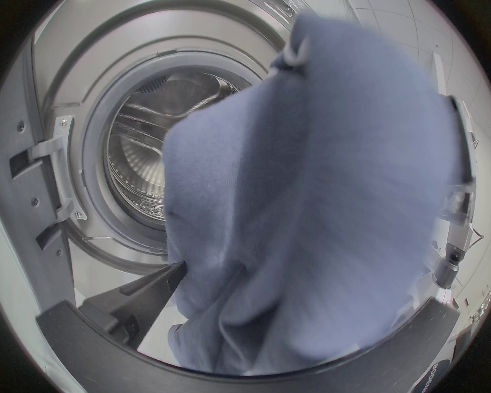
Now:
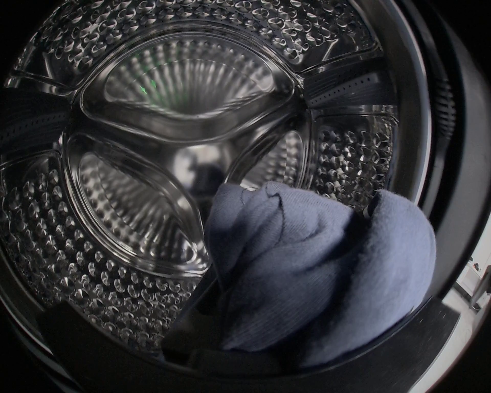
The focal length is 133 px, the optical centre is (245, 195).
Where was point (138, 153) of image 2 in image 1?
[149, 133]
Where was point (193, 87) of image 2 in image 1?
[174, 100]
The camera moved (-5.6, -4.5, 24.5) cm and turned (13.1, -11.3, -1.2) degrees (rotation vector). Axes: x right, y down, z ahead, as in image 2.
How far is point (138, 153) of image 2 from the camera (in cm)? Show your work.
In image 1: (149, 133)
Lens distortion: too large to triangulate
Depth by eye ≈ 14.9 cm
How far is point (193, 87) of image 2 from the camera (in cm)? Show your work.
In image 1: (174, 100)
Lens distortion: too large to triangulate
Depth by eye ≈ 15.0 cm
